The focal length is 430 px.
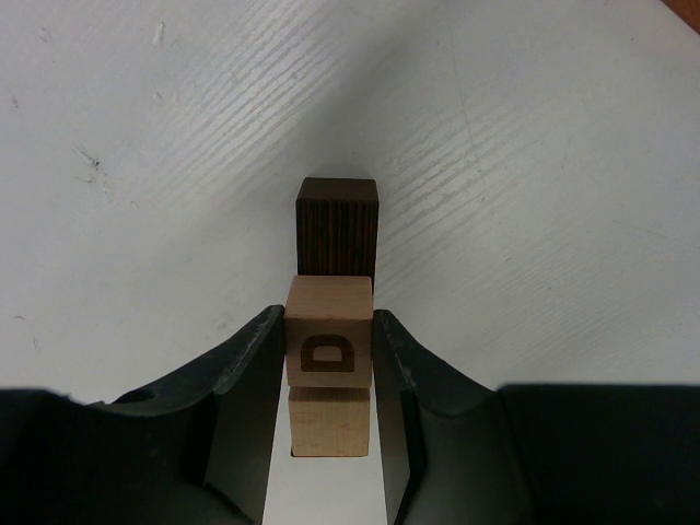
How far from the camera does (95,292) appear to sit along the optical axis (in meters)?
0.201

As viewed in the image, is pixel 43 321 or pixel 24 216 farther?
pixel 43 321

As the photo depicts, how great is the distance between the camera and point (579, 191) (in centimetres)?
17.7

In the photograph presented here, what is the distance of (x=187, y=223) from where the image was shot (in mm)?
185

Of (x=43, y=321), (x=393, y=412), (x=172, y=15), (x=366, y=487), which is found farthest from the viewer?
(x=366, y=487)

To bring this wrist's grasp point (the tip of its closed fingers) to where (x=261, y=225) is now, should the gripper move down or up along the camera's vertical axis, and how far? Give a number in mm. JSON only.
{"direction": "up", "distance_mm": 36}

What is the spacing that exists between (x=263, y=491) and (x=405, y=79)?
0.144 metres

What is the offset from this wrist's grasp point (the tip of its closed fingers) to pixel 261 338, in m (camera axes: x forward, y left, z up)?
(-0.037, 0.016, -0.001)

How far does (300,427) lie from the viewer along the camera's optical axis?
0.517ft

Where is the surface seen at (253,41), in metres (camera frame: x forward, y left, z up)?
(0.153, 0.033, 0.082)

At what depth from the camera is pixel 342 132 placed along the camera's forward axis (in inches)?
6.58

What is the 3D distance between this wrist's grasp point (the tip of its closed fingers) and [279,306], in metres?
0.019

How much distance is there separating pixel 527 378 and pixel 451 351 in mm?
46

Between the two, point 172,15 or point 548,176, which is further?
point 548,176

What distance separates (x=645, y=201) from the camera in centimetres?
17.8

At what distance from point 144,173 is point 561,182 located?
0.563 feet

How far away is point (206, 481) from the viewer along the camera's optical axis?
0.066 metres

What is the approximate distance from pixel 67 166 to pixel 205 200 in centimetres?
5.7

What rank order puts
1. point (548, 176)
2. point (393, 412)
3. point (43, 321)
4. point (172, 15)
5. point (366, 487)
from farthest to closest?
point (366, 487)
point (43, 321)
point (548, 176)
point (172, 15)
point (393, 412)

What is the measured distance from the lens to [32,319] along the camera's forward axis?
0.208 meters

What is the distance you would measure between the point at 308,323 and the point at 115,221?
10.6 centimetres

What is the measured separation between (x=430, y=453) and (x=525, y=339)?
6.99 inches

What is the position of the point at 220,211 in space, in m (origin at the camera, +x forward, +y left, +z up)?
(0.182, 0.053, 0.025)

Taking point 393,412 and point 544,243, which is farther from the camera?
point 544,243

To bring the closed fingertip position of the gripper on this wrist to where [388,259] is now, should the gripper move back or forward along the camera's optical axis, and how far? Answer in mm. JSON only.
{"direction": "forward", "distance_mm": 43}

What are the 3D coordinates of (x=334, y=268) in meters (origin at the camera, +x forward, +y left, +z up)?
(0.162, 0.004, 0.000)

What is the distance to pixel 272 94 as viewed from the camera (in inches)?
6.33
